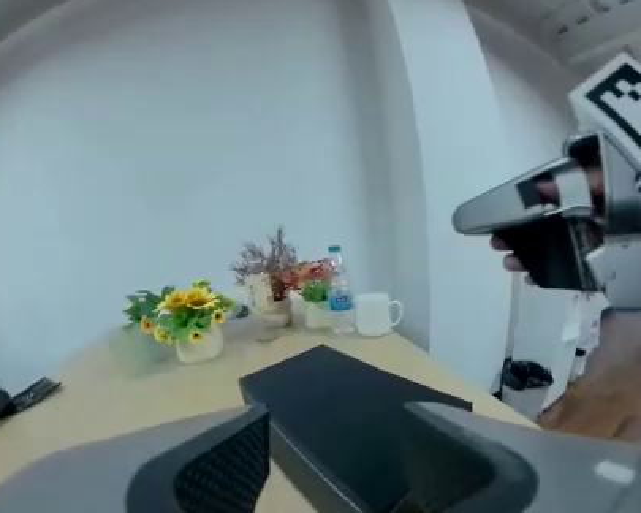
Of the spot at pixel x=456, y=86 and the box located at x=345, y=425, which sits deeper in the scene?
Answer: spot at pixel x=456, y=86
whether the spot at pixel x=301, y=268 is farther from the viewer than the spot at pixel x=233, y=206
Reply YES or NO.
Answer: NO
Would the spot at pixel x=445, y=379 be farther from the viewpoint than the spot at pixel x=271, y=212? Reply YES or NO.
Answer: NO
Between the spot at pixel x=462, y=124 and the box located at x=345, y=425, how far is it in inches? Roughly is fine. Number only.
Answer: 49
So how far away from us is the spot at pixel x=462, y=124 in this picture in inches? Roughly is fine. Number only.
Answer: 37
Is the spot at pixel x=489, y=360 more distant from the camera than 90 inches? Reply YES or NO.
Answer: NO
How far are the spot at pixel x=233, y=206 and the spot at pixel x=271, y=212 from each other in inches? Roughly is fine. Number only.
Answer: 6
